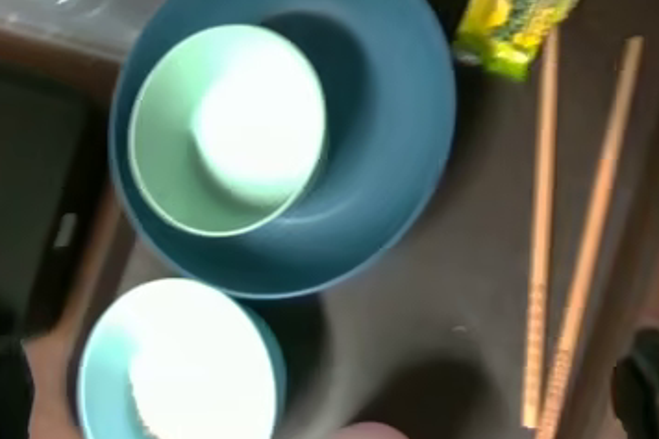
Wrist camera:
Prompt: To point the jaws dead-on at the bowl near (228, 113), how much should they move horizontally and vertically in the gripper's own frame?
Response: left 0.056 metres and down 0.058 metres

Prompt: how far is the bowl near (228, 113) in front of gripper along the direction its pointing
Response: 0.287 metres

